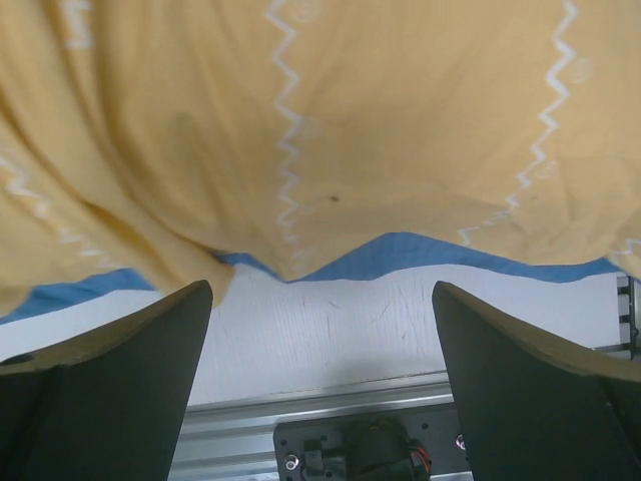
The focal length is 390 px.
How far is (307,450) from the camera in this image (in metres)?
0.390

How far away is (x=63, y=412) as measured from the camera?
0.067m

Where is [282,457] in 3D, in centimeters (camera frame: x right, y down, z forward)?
(-3.9, 21.3, 39.0)

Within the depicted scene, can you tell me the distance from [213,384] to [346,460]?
0.145 metres

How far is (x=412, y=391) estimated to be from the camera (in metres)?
0.383

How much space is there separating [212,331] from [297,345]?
8.4cm

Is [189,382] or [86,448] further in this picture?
[189,382]

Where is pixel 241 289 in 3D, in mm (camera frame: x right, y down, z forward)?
(-76, 41, 373)

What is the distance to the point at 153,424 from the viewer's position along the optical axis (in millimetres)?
102

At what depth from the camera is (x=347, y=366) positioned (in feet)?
1.254

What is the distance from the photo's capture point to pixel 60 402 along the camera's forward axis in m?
0.066

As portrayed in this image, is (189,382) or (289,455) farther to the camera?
(289,455)

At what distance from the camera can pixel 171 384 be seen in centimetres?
11.3

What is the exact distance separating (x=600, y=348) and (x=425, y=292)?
188 mm

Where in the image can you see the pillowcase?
[351,120]

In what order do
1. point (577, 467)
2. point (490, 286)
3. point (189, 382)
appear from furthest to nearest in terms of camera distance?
point (490, 286), point (189, 382), point (577, 467)

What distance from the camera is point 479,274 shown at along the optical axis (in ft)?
1.213

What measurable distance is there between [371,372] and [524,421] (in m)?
0.313
